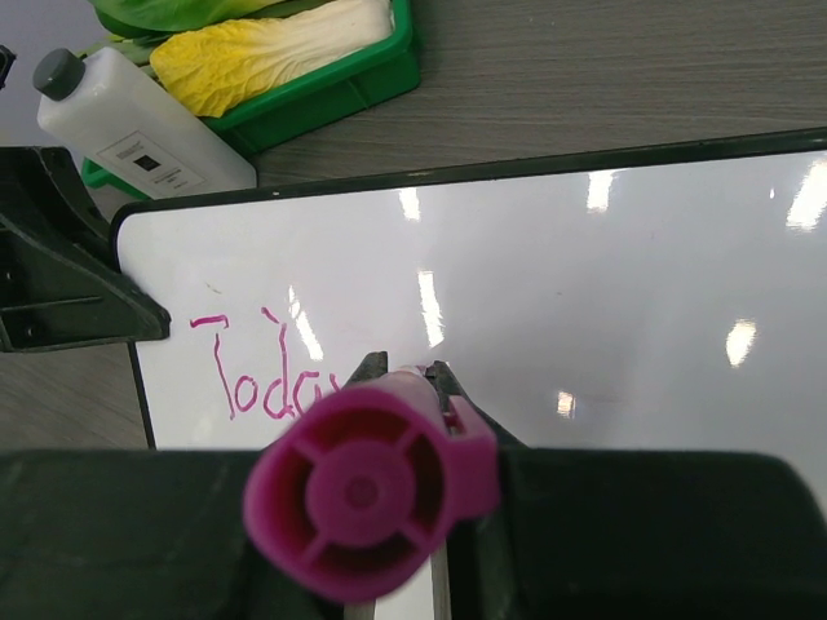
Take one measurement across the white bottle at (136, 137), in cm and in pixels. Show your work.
True size: about 7.7 cm
Edges: (110, 170), (170, 96)
Apparent size = sqrt((170 - 110)^2 + (170 - 96)^2) = 95 px
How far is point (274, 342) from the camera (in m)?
0.22
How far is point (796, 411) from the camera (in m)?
0.14
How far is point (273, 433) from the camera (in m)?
0.23
